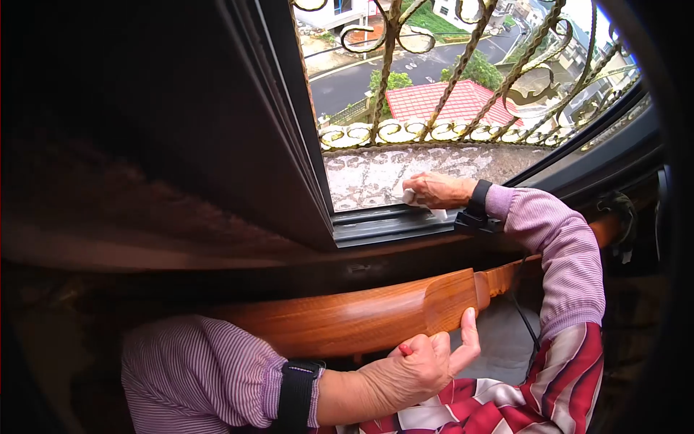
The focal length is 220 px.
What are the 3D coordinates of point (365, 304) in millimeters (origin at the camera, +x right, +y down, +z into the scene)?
(25, 67, 171)

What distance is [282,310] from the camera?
175 mm

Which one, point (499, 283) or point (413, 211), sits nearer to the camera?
point (499, 283)

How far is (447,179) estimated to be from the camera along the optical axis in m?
0.325

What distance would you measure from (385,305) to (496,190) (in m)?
0.246

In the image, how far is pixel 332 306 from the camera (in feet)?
0.569

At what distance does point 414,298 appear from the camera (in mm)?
168

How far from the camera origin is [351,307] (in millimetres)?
171

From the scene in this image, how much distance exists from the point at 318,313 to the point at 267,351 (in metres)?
0.052

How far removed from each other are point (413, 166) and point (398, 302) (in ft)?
1.305

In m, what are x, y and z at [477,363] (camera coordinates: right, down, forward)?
(0.470, 0.464, 0.510)

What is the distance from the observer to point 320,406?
11.7cm

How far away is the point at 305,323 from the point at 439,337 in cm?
11.5

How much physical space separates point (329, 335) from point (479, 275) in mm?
178

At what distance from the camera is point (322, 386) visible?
0.418 ft

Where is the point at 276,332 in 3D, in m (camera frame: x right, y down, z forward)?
(-0.048, 0.091, 0.163)

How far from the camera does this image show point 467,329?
0.159 metres

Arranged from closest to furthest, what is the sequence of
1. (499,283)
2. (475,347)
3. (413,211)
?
(475,347) < (499,283) < (413,211)

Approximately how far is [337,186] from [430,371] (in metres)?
0.412

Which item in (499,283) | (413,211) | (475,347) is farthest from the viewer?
(413,211)

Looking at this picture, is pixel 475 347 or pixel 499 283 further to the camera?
pixel 499 283

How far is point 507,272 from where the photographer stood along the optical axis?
0.275m
